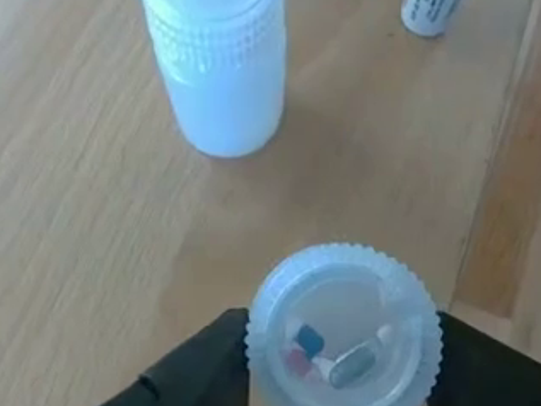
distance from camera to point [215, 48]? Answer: ~12.9 centimetres
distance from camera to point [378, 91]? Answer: ~18.3 centimetres
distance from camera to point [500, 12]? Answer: ~19.3 centimetres
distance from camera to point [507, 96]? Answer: ~18.3 centimetres
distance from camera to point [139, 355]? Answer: ~15.5 centimetres
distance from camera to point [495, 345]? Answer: ~8.7 centimetres
